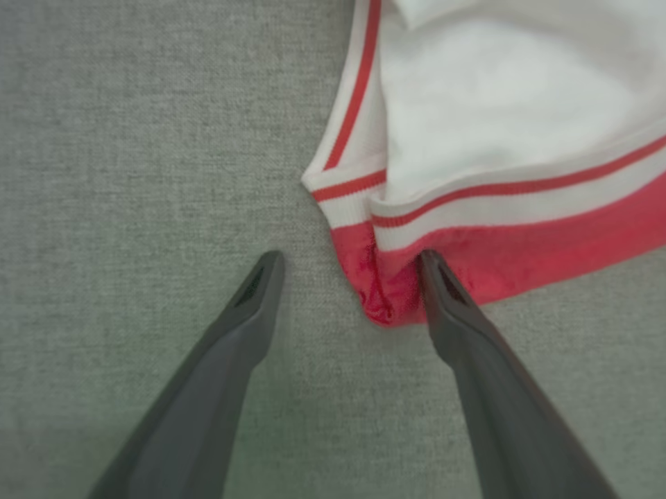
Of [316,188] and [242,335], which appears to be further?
[316,188]

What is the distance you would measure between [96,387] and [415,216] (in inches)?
4.09

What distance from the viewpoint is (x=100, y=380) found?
9.7 cm

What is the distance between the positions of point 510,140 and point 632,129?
4.2 centimetres

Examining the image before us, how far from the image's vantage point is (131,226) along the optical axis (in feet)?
0.315

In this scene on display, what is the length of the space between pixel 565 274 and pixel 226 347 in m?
0.102

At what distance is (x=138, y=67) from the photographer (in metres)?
0.096

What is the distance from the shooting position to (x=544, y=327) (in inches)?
4.16

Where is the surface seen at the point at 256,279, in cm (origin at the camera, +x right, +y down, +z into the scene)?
(-2.0, 0.8, 9.1)

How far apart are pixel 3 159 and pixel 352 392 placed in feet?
0.403

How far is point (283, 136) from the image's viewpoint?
0.099m

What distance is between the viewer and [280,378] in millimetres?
101

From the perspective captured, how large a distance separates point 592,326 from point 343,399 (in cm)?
8.3

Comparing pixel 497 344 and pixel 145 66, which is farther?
pixel 145 66

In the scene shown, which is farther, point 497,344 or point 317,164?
point 317,164

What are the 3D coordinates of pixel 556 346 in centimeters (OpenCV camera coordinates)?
(7.1, 3.1, 10.6)

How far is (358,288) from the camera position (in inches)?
3.90

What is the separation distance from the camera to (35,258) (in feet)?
0.310

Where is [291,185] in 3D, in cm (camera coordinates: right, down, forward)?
(-1.2, -1.9, 9.9)

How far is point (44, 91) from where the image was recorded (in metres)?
0.095
